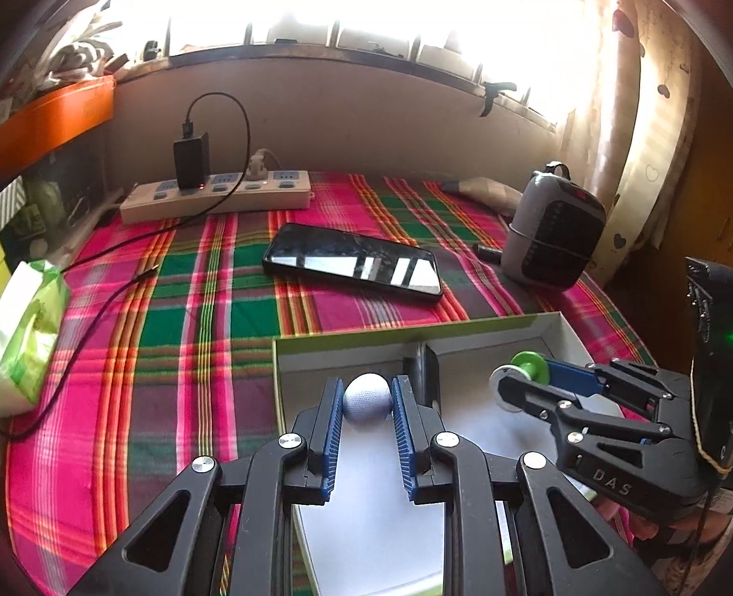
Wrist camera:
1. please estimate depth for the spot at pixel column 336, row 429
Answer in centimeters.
About 8.4 cm
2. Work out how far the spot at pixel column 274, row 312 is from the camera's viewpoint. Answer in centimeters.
About 20.8 cm
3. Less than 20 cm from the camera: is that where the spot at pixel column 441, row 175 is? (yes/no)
No
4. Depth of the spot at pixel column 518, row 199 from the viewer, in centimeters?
About 44.2 cm
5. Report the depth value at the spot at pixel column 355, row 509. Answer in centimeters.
About 12.0 cm
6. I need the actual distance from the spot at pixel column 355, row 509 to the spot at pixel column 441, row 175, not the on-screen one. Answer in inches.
About 21.9 in
